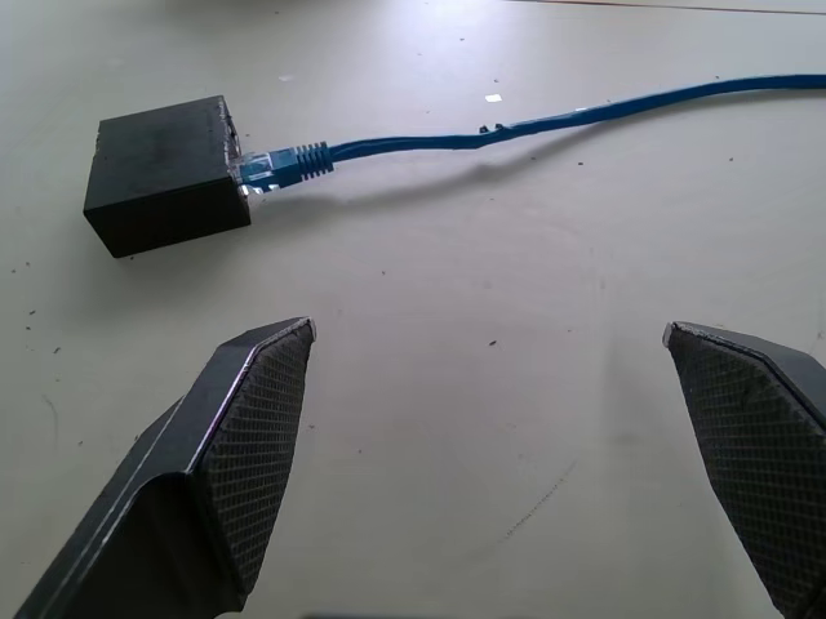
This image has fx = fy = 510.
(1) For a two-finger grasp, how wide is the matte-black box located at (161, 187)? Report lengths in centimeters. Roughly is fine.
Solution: 4 cm
